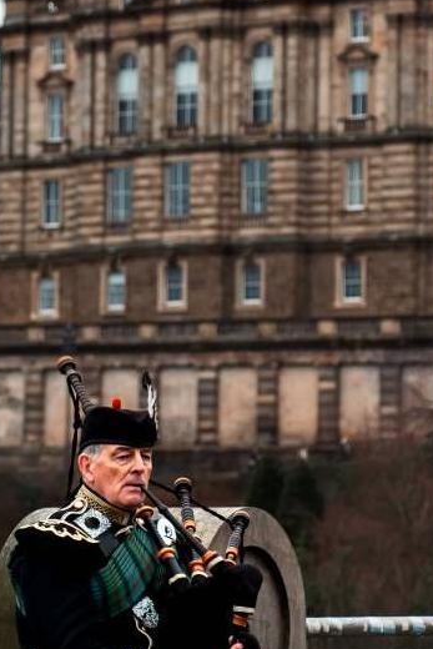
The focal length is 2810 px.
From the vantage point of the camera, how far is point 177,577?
11.4 meters

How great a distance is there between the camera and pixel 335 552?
77652mm

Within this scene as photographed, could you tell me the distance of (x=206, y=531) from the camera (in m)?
12.2

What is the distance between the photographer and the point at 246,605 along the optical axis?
11395 mm

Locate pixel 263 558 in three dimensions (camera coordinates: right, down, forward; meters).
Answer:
(0.22, 1.08, 13.02)

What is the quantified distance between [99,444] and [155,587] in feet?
2.06

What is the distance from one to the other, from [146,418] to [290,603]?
189 cm

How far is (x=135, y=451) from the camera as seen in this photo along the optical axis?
11.5 metres

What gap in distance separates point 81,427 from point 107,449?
269 millimetres

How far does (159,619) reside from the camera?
1142 cm

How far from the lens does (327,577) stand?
233 ft

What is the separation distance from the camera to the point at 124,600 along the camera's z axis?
11.3m

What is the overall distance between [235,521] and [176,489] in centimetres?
33

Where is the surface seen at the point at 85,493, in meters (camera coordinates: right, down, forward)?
(-0.54, 0.69, 11.51)

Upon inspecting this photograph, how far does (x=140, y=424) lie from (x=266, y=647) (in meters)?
1.99

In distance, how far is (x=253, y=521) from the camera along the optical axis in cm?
1284

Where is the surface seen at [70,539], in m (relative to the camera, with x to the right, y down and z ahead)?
(-0.58, 0.86, 11.20)
